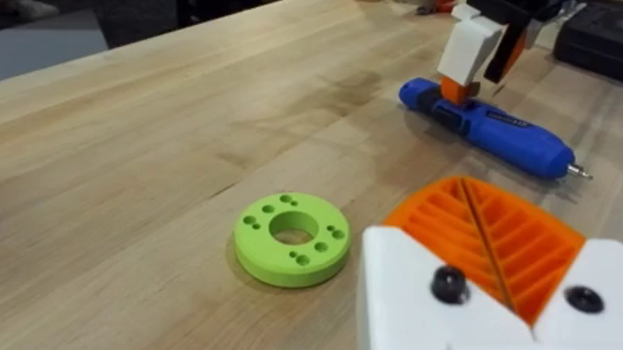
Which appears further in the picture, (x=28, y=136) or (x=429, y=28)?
(x=429, y=28)

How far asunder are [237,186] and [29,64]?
3.017ft

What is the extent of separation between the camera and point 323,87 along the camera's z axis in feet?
1.958

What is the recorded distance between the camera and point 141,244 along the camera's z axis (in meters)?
0.383

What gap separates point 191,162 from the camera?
1.530 feet

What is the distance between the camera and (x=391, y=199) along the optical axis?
1.455 ft

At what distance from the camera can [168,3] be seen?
2768mm

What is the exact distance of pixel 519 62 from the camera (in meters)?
0.708

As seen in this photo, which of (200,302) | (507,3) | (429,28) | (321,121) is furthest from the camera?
(429,28)

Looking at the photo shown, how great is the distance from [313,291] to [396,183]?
14.8 cm

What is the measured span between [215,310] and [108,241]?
0.104 m

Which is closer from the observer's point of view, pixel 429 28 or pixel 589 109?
pixel 589 109

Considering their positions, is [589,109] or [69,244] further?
[589,109]

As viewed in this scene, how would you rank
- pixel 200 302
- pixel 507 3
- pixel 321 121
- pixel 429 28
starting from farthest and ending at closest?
pixel 429 28, pixel 321 121, pixel 507 3, pixel 200 302

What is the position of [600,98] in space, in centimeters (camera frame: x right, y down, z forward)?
(37.7, -9.9, 63.6)

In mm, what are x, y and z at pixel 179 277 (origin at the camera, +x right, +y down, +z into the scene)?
(-92, 71, 361)

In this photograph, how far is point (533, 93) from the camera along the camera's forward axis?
2.080ft

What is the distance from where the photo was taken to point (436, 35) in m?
0.761

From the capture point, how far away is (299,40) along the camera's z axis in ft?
2.302

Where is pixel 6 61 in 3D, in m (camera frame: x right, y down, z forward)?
(-0.666, -0.249, 1.139)

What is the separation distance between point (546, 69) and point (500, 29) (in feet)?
0.947

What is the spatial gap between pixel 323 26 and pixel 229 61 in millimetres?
187

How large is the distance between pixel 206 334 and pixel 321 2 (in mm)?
645
